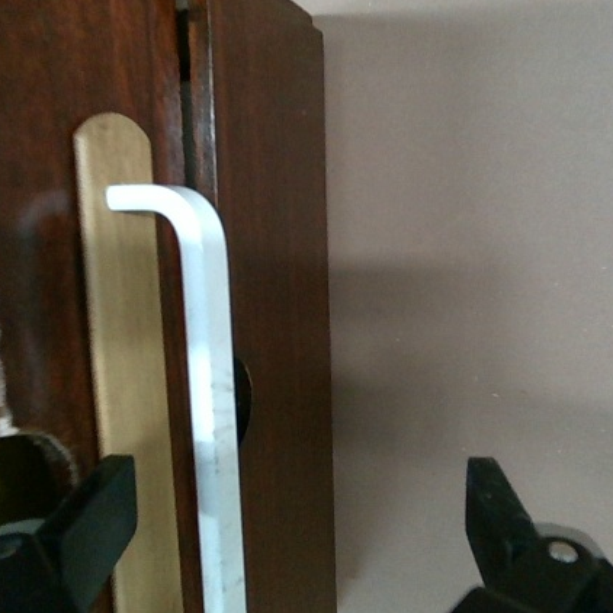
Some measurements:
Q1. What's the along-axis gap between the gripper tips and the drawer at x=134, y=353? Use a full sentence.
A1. Measured along the approach axis, the fingertips are short of the drawer at x=134, y=353 by 0.6 cm.

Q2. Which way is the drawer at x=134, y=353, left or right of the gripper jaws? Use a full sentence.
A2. The drawer at x=134, y=353 lies to the gripper's left.

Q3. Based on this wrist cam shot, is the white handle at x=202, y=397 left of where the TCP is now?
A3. Yep.

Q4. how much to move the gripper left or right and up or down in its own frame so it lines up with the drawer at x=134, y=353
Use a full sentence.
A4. To center the drawer at x=134, y=353 on the tool axis, the gripper moves 5.0 cm to the left and 3.8 cm up.

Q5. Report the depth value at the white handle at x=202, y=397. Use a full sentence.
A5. The white handle at x=202, y=397 lies at roughly 15.2 cm from the camera.

